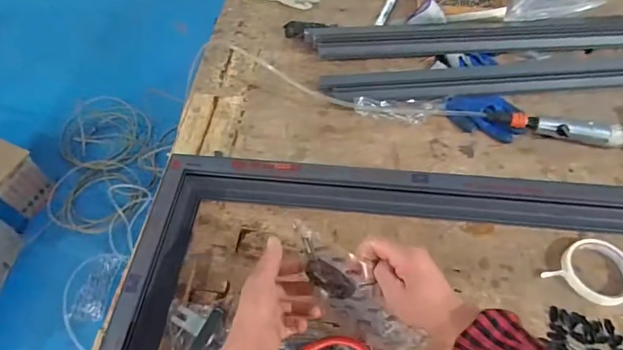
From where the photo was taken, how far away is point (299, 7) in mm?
945

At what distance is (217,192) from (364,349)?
0.357 m

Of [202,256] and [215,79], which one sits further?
[215,79]

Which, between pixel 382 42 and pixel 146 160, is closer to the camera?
pixel 382 42

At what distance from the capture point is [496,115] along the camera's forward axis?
0.729 metres

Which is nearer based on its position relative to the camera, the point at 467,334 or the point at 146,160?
the point at 467,334

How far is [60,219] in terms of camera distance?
1546 mm

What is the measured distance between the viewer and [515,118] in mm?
722

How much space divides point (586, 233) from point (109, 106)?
1765 mm

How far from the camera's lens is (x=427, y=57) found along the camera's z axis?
0.852m

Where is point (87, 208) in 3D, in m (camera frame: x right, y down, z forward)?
(-0.905, 0.133, 1.645)

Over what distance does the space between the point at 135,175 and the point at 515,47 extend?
56.26 inches

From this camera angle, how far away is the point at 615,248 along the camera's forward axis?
602 millimetres

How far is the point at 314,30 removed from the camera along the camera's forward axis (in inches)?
33.15

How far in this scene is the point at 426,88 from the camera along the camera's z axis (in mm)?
802

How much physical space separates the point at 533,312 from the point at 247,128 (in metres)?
0.550

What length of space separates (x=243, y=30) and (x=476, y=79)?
0.515 metres

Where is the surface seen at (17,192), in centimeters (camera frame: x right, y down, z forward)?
(-105.5, 6.2, 145.6)

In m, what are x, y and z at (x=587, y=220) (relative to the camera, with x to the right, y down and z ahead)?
(0.425, 0.069, 0.638)

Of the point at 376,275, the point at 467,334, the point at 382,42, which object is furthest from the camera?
the point at 382,42

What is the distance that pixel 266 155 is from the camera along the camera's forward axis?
738 millimetres

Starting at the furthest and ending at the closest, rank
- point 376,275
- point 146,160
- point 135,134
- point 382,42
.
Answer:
point 135,134
point 146,160
point 382,42
point 376,275

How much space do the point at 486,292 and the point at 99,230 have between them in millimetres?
1416
